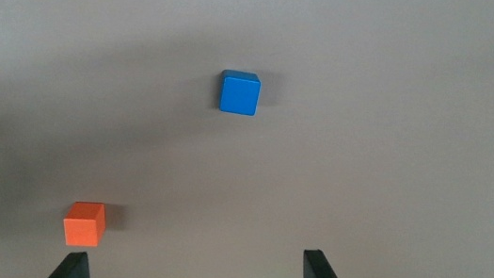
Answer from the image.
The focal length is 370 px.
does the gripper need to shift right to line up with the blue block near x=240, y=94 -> Yes.
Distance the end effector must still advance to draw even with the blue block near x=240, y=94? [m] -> ~0.343 meters.
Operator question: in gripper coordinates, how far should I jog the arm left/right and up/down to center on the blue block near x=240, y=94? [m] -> Right 0.041 meters, up 0.060 meters.
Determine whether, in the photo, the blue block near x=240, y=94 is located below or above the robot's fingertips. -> Above.
